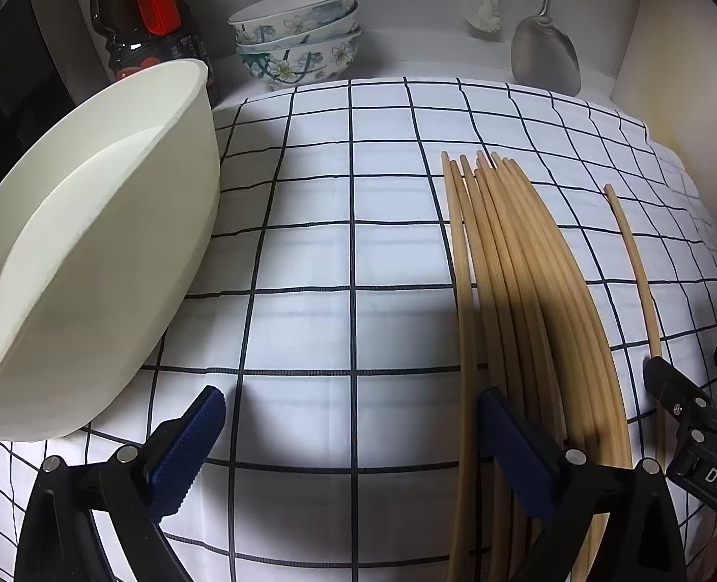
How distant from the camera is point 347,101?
0.213 m

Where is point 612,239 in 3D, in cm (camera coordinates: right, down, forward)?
(16.5, -3.5, 15.1)

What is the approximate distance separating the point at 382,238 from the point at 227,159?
0.133 meters

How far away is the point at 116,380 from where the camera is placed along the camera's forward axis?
0.098 m

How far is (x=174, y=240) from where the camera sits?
0.107 meters

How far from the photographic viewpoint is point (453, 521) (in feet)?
0.291

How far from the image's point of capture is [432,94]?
21.2cm

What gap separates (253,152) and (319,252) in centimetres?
10.8

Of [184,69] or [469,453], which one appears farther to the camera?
[184,69]

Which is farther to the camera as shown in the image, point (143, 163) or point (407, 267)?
point (407, 267)

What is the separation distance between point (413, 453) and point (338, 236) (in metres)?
0.106

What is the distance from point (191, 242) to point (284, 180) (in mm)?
78

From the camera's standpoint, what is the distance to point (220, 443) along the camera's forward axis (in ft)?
0.345

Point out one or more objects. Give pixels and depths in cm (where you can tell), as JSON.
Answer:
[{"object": "large cream basin", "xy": [91, 246], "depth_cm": 6.4}, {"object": "white brush", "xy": [482, 7]}, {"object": "metal spatula", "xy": [546, 48]}, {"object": "white checked cloth", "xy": [341, 277], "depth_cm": 14.3}, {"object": "dark sauce bottle", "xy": [146, 23]}]

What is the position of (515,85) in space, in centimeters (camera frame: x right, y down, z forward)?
(14.5, -19.0, 21.5)

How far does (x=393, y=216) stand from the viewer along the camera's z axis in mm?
161

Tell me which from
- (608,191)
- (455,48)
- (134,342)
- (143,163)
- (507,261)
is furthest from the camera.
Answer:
(455,48)

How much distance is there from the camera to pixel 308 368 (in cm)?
12.2
